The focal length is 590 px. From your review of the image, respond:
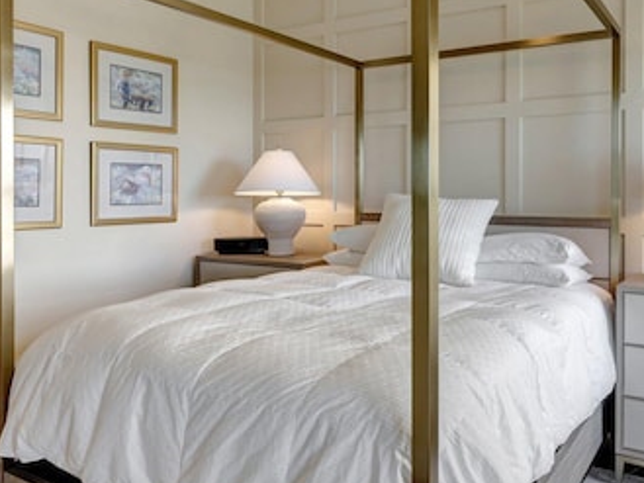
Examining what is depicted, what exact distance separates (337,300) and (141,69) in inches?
82.1

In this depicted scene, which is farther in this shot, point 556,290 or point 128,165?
point 128,165

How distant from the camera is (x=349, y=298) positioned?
6.83 ft

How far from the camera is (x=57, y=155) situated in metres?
3.09

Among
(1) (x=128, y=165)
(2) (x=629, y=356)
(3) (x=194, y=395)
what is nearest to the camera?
(3) (x=194, y=395)

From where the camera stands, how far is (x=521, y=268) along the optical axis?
241 cm

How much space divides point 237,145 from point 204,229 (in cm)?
61

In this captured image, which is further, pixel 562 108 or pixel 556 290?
pixel 562 108

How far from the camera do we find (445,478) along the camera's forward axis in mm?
1109

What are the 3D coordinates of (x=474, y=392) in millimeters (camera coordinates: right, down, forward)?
(328, 319, 1244)

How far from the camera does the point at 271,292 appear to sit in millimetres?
2195

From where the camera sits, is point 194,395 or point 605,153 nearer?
point 194,395

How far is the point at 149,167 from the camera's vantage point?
3.51 metres

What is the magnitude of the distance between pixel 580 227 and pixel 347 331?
5.27 feet

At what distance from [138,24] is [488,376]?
2.93 meters

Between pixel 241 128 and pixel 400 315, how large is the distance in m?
2.58

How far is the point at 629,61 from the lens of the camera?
2.59 metres

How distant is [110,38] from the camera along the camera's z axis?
328 centimetres

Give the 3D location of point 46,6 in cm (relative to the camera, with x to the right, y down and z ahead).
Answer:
(-131, -114, 300)

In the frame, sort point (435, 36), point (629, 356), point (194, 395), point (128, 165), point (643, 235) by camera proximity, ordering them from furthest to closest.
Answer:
point (128, 165), point (643, 235), point (629, 356), point (194, 395), point (435, 36)

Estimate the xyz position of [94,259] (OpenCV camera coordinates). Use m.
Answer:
(-1.17, 0.08, 3.31)

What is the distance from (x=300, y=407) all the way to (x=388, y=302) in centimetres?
86

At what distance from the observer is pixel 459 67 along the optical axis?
3.13m
